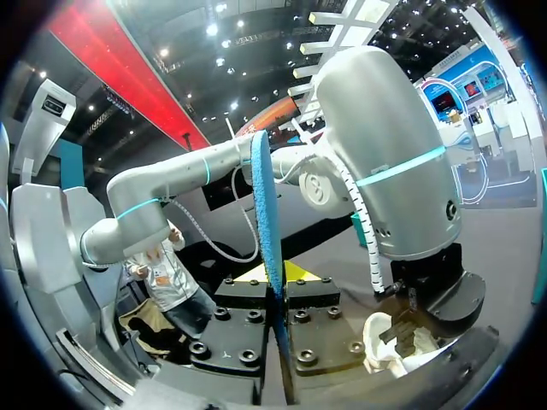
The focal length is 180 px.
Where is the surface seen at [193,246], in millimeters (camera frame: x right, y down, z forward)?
(-1277, 759, 2490)

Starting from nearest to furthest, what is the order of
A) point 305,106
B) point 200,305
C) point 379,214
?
point 379,214
point 200,305
point 305,106

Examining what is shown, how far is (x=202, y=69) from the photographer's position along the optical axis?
14.113 ft

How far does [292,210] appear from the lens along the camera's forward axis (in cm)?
270.1

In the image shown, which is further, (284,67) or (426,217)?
(284,67)

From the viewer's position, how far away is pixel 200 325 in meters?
1.034

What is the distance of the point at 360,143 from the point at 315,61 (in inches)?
295.84

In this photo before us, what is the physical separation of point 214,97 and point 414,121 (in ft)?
22.214

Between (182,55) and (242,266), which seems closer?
(242,266)

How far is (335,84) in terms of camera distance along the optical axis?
121 mm

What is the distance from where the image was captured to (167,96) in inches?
173.20

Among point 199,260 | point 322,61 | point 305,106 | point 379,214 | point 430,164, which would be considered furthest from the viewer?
point 305,106

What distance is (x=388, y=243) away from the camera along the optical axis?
0.130 metres

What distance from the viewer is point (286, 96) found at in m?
6.692

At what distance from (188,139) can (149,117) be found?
1.941 meters

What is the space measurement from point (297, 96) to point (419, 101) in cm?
785.0

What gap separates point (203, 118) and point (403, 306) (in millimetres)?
7270

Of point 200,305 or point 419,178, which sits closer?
point 419,178

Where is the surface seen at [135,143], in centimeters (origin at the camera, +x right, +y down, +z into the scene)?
(-525.9, -196.0, 500.2)

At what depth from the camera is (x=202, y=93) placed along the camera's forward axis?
5.097m

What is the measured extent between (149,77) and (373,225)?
20.408 feet

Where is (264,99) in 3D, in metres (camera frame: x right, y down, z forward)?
(-0.507, -3.851, 6.451)

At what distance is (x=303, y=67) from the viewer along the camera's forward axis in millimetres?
5535
